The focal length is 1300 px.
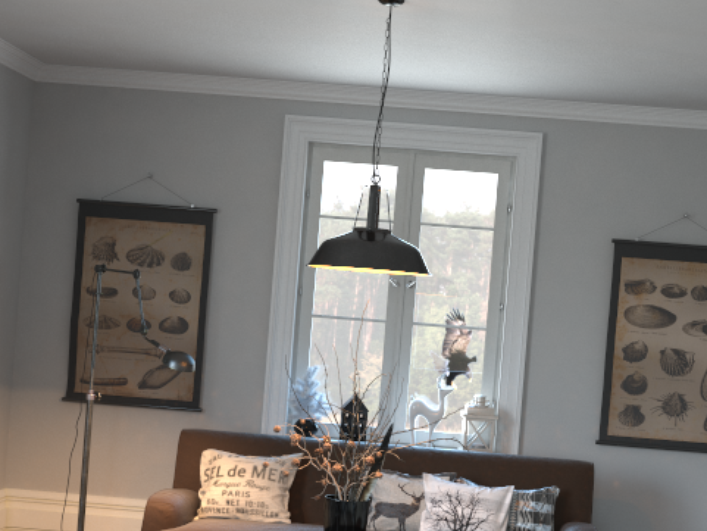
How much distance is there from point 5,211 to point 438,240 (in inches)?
92.9

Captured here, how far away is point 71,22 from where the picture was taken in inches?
246

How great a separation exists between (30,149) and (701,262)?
380 centimetres

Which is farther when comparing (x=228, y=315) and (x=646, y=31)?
(x=228, y=315)

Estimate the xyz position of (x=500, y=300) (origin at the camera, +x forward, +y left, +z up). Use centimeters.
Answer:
(726, -82, -20)

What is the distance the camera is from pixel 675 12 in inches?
196

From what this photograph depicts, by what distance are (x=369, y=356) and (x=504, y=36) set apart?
2.29m

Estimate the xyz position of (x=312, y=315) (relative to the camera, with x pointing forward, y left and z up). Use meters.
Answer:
(7.35, 0.23, -0.28)

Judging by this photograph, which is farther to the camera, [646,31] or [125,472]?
[125,472]

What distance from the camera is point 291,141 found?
7.35 m

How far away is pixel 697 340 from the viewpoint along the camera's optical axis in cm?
703

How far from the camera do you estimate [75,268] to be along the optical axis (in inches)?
292

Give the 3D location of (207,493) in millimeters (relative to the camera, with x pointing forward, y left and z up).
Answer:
(6484, 719, -1132)

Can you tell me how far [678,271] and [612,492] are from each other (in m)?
1.27

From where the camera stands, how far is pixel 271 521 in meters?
6.41

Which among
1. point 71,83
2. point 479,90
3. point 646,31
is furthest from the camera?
point 71,83

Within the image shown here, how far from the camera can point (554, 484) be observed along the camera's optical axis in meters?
6.51

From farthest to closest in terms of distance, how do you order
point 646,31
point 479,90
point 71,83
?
point 71,83 > point 479,90 > point 646,31

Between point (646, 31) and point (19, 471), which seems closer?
point (646, 31)

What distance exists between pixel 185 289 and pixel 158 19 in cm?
183

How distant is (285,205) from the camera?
24.1 ft

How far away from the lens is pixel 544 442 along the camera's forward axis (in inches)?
281

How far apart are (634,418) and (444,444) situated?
1064mm
